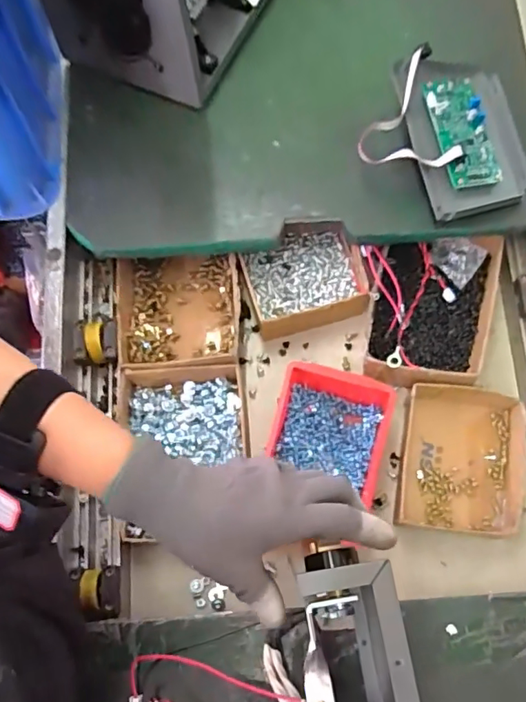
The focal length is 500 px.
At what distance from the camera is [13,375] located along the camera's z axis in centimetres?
30.3

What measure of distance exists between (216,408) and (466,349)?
331mm

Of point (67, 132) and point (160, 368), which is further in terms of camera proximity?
point (67, 132)

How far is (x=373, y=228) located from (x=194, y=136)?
0.27 meters

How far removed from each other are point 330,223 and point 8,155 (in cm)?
37.0

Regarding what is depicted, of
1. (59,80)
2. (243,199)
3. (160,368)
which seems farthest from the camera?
(59,80)

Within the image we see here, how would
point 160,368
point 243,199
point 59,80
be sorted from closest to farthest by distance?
1. point 160,368
2. point 243,199
3. point 59,80

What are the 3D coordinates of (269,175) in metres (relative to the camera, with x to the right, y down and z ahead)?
(0.015, -0.194, 0.736)

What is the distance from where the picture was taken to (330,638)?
0.44 m

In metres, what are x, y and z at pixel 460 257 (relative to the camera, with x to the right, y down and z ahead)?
(0.262, -0.103, 0.708)

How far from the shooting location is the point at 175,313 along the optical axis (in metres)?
0.74

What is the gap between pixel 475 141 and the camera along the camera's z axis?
27.52 inches

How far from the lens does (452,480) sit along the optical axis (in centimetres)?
59.1

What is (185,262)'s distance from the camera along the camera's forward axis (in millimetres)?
772

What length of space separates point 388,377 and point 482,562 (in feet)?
0.84

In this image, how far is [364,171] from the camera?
711mm

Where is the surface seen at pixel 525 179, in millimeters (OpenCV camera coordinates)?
(330, -189, 694)

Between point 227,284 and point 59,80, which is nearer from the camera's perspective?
point 227,284

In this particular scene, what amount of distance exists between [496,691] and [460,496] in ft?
0.74

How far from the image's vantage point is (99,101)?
79.8 centimetres

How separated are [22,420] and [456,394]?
52.0 cm

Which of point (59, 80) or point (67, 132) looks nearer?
point (67, 132)

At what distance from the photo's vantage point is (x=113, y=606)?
512mm
